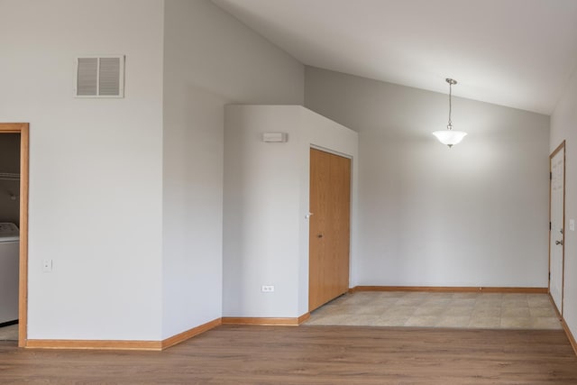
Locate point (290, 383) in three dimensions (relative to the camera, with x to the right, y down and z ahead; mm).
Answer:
(16, 1350, 4328)

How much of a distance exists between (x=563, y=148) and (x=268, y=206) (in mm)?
3201

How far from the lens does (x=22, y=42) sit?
210 inches

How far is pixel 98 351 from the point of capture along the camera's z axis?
5227 millimetres

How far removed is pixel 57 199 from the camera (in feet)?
17.5

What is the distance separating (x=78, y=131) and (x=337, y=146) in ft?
11.2

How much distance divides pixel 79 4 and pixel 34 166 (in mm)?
1464

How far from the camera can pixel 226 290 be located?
6.41m

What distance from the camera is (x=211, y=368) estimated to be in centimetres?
471

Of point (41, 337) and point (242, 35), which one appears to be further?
point (242, 35)

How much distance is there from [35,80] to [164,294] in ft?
7.15

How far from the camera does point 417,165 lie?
862cm

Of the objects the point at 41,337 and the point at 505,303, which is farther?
the point at 505,303

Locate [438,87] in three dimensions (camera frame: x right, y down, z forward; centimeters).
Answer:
(202, -141, 825)

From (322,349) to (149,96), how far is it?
8.71 feet

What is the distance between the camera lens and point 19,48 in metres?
5.34

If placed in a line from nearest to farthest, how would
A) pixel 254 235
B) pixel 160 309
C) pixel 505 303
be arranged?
1. pixel 160 309
2. pixel 254 235
3. pixel 505 303

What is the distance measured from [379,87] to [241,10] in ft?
10.0

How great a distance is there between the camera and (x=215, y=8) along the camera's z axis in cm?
620

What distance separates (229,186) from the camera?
643cm

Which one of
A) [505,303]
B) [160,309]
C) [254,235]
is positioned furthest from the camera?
[505,303]

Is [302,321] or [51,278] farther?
[302,321]

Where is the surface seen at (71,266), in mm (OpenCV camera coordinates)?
(-1883, 642, 5320)
